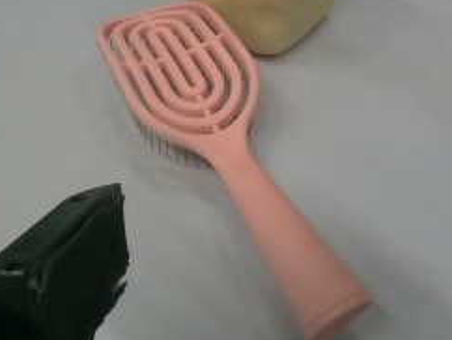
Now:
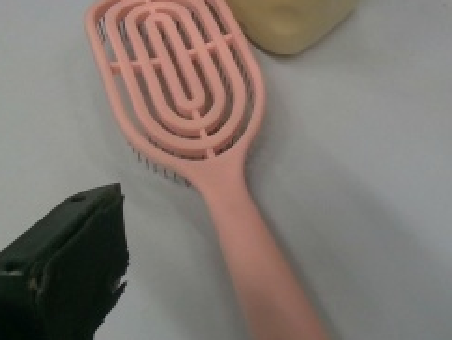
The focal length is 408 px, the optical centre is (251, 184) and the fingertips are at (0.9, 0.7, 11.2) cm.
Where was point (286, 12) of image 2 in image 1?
[269, 10]
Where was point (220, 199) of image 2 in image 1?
[229, 163]
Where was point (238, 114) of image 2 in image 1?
[236, 95]
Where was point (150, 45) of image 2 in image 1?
[153, 49]
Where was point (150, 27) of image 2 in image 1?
[152, 36]
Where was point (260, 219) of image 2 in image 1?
[268, 180]
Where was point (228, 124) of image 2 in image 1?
[229, 103]
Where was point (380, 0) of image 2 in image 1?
[348, 8]
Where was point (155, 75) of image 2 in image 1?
[161, 70]
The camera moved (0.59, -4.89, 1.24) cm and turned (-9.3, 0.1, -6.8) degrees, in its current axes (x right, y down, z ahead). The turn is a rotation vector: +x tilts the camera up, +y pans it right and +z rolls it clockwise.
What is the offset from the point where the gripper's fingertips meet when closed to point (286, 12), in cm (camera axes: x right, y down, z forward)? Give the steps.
Match in image 1: (269, 10)
Lens distortion: small
With the camera's turn undone = (269, 10) rotated by (9.3, -0.1, 6.8) degrees = (296, -71)
Disparity in y = -71 − 12 = -83 px
Pixels from centre = -71 − 184 = -255 px
Depth = (focal length × move down − pixels from centre × move ahead) ÷ disparity = (408 × (-4.89) − (-255) × 1.24) ÷ (-83) = (-1995.12 − (-316.2)) ÷ (-83) = -1678.92 ÷ (-83) = 20.2 cm
Right of the camera = (x − centre x) × depth ÷ focal length = (286 − 251) × 20.2 ÷ 408 = 1.7 cm
Down from the camera = (y − centre y) × depth ÷ focal length = (12 − 184) × 20.2 ÷ 408 = -8.5 cm
Offset = (right, down, depth) − fingertips = (1.7, -8.5, 20.2) − (0.9, 0.7, 11.2) = (0.8, -9.2, 9.0) cm
Would the fingertips close on that exact spot? no
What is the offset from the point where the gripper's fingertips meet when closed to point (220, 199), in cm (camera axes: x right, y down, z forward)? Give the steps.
Match in image 1: (229, 163)
Lens distortion: small
With the camera's turn undone = (229, 163) rotated by (9.3, -0.1, 6.8) degrees = (234, 93)
Disparity in y = 93 − 199 = -106 px
Pixels from centre = 93 − 184 = -91 px
Depth = (focal length × move down − pixels from centre × move ahead) ÷ disparity = (408 × (-4.89) − (-91) × 1.24) ÷ (-106) = (-1995.12 − (-112.84)) ÷ (-106) = -1882.28 ÷ (-106) = 17.8 cm
Right of the camera = (x − centre x) × depth ÷ focal length = (220 − 251) × 17.8 ÷ 408 = -1.4 cm
Down from the camera = (y − centre y) × depth ÷ focal length = (199 − 184) × 17.8 ÷ 408 = 0.7 cm
Offset = (right, down, depth) − fingertips = (-1.4, 0.7, 17.8) − (0.9, 0.7, 11.2) = (-2.3, 0.0, 6.6) cm
Would the fingertips close on that exact spot? no
